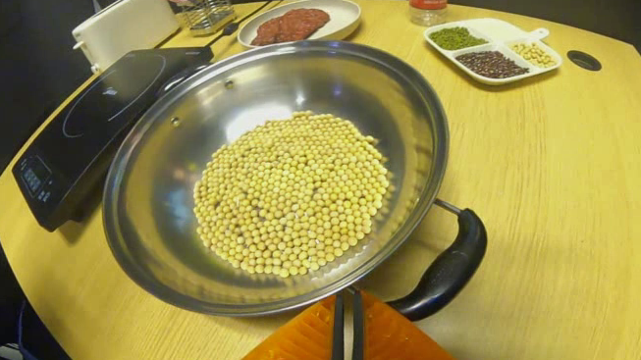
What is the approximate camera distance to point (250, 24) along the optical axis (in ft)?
1.596

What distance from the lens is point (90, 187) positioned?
28.7cm

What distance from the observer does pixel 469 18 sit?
41.7 centimetres

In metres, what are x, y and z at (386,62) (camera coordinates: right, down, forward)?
(0.052, -0.107, 0.233)

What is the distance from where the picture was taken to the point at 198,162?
0.926 feet

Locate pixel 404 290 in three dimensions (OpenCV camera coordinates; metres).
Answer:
(0.055, 0.085, 0.195)

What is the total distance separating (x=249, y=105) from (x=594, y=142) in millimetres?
354

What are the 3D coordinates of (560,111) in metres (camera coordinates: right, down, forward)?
(0.258, -0.083, 0.259)

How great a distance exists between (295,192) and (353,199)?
0.153 feet

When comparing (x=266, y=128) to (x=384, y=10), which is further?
(x=384, y=10)

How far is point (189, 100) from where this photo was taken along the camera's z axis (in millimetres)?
281

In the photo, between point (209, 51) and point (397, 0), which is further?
point (397, 0)

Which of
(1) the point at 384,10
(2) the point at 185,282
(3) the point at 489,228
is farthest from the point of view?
(1) the point at 384,10

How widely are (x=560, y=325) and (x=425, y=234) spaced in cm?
13.1

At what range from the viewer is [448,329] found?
172 millimetres

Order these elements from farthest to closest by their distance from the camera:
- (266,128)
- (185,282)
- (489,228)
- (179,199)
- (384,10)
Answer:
(384,10)
(266,128)
(179,199)
(489,228)
(185,282)

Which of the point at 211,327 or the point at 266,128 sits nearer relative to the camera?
the point at 211,327

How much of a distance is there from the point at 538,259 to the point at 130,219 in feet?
1.003

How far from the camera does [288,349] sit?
3.79 inches

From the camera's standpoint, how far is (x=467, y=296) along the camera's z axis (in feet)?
0.599

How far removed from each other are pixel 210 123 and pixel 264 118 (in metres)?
0.054

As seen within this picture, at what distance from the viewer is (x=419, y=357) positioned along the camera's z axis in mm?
87

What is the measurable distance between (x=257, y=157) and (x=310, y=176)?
56 mm
